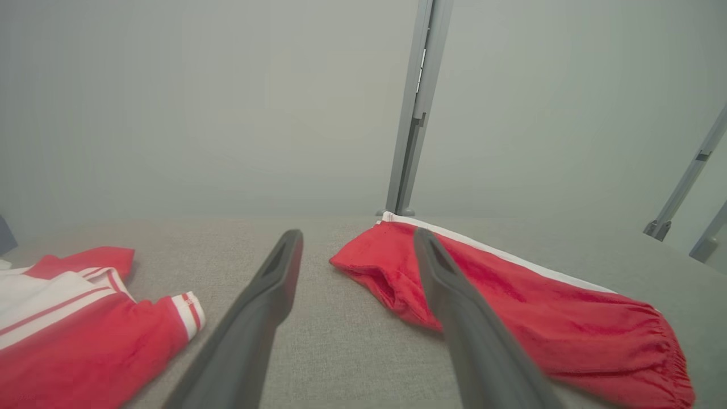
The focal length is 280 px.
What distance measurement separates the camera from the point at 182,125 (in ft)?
1.91

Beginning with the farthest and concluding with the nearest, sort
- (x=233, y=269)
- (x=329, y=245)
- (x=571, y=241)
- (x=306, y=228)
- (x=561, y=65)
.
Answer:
(x=561, y=65)
(x=571, y=241)
(x=306, y=228)
(x=329, y=245)
(x=233, y=269)

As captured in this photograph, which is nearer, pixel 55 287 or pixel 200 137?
pixel 55 287

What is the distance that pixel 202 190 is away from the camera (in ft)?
2.14

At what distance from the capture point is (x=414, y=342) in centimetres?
22.6

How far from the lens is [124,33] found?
48.8 cm

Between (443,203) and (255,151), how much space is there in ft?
1.66

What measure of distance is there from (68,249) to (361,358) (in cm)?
34.3

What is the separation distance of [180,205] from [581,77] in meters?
1.02

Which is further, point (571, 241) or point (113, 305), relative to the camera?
point (571, 241)

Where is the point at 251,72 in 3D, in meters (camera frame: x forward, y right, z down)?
(0.558, -0.226, -0.298)

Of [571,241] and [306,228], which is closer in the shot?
[306,228]

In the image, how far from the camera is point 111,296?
0.678ft

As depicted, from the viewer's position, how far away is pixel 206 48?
0.53m

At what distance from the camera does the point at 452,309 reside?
2.81 inches

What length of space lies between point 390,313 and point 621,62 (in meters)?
0.87

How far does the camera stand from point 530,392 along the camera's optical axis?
0.168 feet

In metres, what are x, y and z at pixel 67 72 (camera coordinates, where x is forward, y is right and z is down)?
(0.499, -0.569, -0.284)

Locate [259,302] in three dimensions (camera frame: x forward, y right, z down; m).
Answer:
(0.071, -0.027, 0.021)

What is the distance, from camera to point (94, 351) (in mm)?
165

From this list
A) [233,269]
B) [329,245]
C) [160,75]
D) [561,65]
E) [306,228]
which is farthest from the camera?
[561,65]

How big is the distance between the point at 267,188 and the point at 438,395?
1.954 ft

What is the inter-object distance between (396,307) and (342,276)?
75mm
